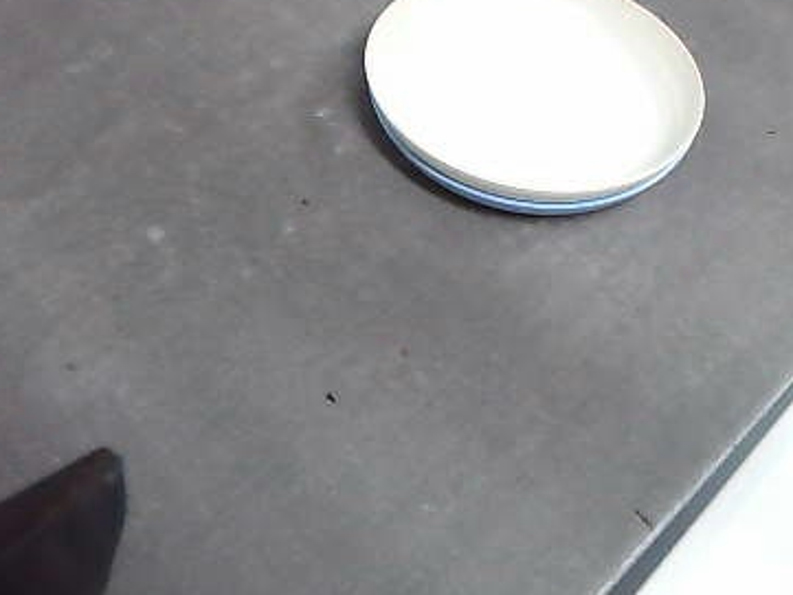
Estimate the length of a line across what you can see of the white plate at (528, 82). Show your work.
True span ≈ 20.2 cm
Edge pixels: (367, 43), (697, 126)
Span in pixels = √((697 − 367)² + (126 − 43)²) = 340 px
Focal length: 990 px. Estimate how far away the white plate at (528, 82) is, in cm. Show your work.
Depth = focal length × true span ÷ span in pixels = 990 × 20.2 ÷ 340 = 58.8 cm
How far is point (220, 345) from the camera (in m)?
0.49
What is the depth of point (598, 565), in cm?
45.1
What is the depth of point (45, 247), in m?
0.52
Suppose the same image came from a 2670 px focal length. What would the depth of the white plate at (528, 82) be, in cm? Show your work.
Depth = focal length × true span ÷ span in pixels = 2670 × 20.2 ÷ 340 = 158.6 cm
